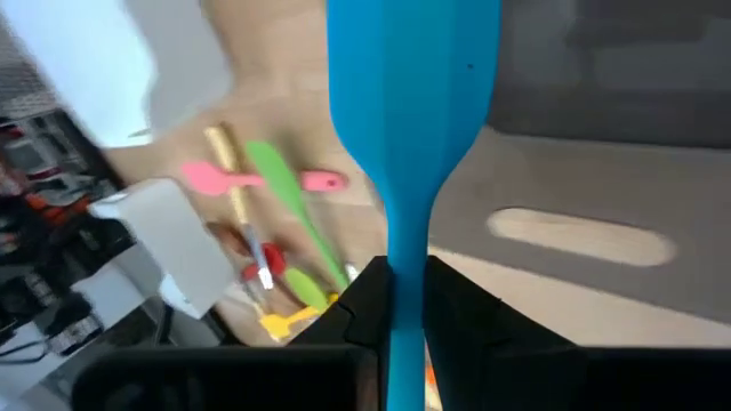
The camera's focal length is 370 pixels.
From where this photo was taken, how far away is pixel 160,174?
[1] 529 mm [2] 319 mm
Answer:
1
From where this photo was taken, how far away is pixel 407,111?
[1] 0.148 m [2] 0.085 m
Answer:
2
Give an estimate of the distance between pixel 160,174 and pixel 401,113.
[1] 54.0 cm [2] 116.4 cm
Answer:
1
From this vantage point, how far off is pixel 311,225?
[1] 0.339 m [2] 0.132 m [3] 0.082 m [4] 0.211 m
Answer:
1
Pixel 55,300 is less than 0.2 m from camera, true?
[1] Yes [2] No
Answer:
2
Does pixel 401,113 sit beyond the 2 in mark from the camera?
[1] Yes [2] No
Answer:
1
